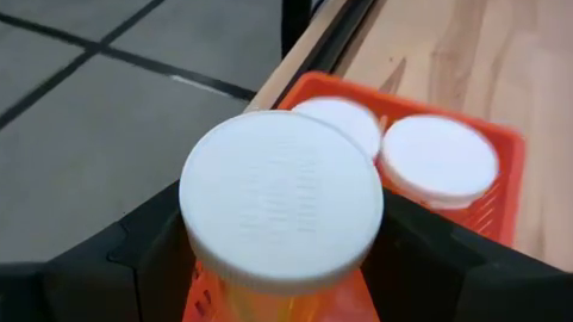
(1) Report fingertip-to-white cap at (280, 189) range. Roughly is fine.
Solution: My estimate: 3 centimeters.
